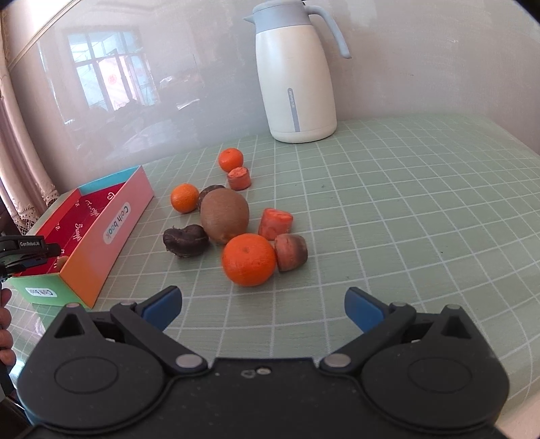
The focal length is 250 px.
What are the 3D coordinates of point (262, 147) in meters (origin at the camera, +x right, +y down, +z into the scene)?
(-0.004, -0.153, 0.451)

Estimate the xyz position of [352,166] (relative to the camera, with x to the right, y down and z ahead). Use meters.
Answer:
(0.122, -0.087, 0.327)

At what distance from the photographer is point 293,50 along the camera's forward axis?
0.33 metres

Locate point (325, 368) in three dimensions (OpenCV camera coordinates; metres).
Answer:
(0.015, 0.034, 0.053)

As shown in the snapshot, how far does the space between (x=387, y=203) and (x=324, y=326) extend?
0.529ft

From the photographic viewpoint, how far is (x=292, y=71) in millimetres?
346

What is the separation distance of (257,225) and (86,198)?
0.37 m

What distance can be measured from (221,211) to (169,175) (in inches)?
10.65

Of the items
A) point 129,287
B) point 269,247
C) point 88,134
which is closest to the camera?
point 269,247

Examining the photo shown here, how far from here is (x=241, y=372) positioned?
0.05 metres

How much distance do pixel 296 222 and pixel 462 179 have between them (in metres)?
0.24

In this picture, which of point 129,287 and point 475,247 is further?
point 129,287

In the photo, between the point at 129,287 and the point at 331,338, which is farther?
the point at 129,287

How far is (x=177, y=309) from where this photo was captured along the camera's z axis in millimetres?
119

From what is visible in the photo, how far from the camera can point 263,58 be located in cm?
35.5

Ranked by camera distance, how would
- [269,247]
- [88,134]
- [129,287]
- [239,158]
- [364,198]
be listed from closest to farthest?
[269,247] → [129,287] → [364,198] → [239,158] → [88,134]

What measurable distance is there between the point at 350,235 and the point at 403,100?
0.44 m

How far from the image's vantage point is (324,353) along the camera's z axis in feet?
0.47

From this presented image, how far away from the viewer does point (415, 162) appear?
306 millimetres

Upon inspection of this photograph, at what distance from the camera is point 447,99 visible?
42.6 centimetres

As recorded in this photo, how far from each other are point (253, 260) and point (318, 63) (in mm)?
352

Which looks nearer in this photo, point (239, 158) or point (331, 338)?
point (331, 338)

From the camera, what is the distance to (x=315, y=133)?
40.8 centimetres
